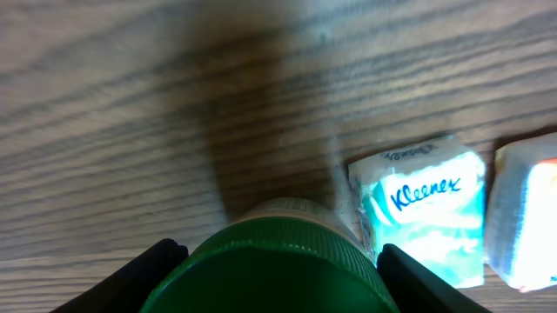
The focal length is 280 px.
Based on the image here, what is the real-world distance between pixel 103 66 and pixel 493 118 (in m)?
0.18

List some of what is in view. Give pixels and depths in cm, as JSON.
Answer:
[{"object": "white-and-teal tissue pack", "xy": [427, 216], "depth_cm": 11.9}, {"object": "orange tissue pack", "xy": [526, 221], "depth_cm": 12.3}]

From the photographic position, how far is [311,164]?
5.48 inches

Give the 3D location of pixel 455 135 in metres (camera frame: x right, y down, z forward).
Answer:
(0.084, -0.011, 0.135)

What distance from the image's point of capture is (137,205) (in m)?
0.15

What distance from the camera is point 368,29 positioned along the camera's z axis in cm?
11.5

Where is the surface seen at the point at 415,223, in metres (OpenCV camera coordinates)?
(0.058, 0.028, 0.120)

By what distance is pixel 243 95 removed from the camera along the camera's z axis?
12.5 cm

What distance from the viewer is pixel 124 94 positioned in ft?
0.41

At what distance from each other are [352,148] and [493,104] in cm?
6.7

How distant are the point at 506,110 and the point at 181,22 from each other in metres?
0.15

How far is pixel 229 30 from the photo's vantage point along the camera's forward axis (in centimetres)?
11.4

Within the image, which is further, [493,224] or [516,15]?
[493,224]

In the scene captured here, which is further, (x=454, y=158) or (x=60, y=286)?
(x=60, y=286)

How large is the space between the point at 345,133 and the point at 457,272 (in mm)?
86

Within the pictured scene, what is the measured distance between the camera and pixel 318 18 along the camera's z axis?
0.11m

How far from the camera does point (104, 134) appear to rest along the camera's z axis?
5.15 inches

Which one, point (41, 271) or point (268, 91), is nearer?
point (268, 91)
